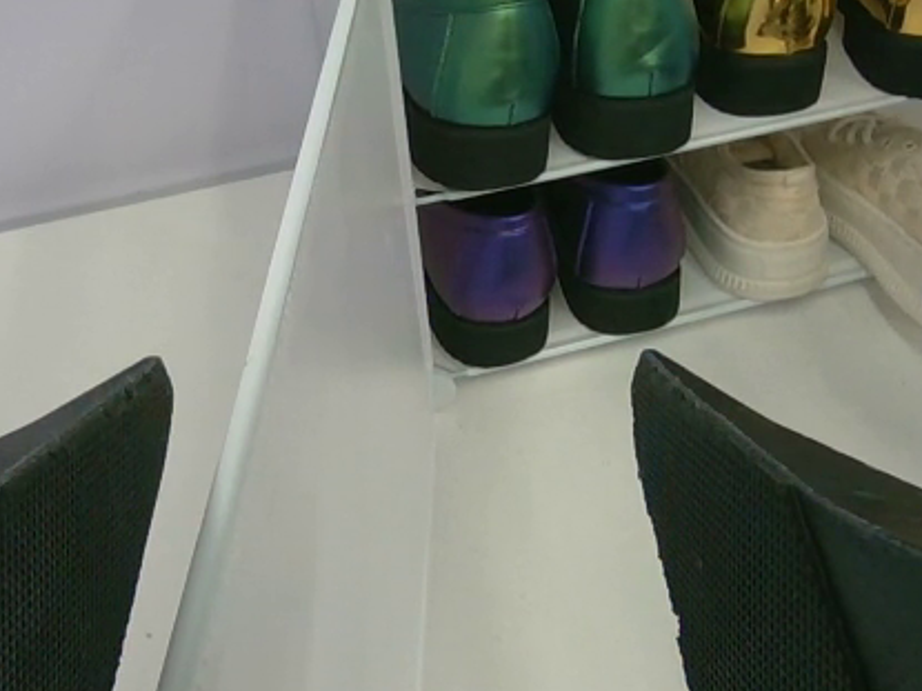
How far sideways must you move the gripper to be aligned with the purple shoe at [487, 247]? Reply in plain English. From here, 2.0 inches to the right.
How far ahead of your fingertips is the purple shoe at [487, 247], counting only the way the gripper faces? Reply in plain English. Still 9.8 inches.
